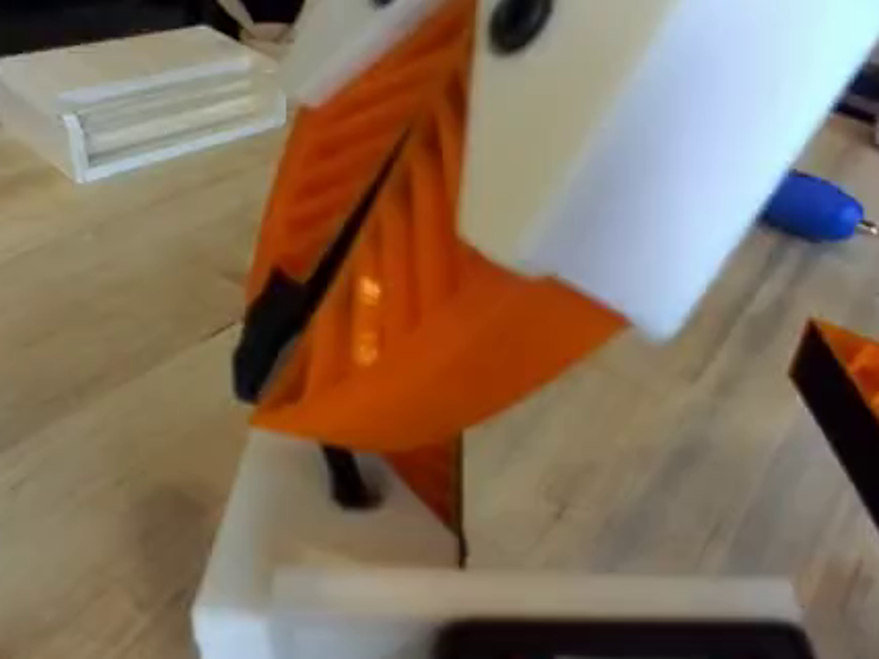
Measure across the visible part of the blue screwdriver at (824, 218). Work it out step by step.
True span ≈ 4.4 cm
Edge pixels: (816, 239), (837, 186)
Span in the image = √((837 - 816)² + (239 - 186)²) = 57 px
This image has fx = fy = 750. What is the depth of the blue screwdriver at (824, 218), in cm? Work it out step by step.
Depth = focal length · true span / span in the image = 750 · 4.4 / 57 = 57.9 cm
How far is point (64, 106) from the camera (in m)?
0.523
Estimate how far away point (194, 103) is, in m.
0.601
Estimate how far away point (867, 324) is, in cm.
53.0
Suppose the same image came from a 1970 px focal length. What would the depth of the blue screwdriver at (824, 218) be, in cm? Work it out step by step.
Depth = focal length · true span / span in the image = 1970 · 4.4 / 57 = 152.1 cm
